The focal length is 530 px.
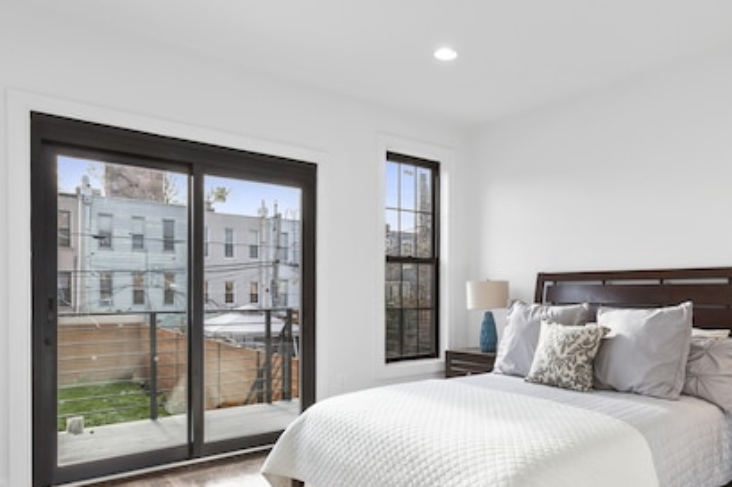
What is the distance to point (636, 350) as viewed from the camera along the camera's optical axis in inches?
105

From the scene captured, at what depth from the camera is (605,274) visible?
11.8ft

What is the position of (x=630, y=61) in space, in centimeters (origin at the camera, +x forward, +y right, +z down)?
(340, 176, -120)

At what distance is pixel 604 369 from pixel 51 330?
10.1 feet

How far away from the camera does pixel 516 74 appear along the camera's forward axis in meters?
3.72

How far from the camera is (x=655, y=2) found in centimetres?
270

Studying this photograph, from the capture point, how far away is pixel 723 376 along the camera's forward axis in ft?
8.39

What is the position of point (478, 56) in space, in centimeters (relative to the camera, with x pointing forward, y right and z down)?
(348, 75, -120)

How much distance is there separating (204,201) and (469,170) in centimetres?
238

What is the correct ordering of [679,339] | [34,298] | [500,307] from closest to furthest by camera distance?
[679,339] → [34,298] → [500,307]

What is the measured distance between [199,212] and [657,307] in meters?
3.07

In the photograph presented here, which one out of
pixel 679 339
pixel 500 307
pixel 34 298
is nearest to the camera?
pixel 679 339

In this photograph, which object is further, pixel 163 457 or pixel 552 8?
pixel 163 457

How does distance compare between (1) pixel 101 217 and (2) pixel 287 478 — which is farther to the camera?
(1) pixel 101 217

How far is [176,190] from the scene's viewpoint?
3.69 m

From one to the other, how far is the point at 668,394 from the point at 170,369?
3.04m

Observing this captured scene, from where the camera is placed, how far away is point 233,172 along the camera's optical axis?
384 cm

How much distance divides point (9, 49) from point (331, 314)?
2.37 m

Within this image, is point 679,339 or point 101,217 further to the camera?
point 101,217

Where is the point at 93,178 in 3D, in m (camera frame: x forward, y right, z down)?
(3.46, -1.57, -0.37)

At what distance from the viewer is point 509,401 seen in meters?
2.46

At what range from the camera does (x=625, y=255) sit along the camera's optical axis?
355 cm

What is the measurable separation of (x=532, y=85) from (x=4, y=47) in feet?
10.4
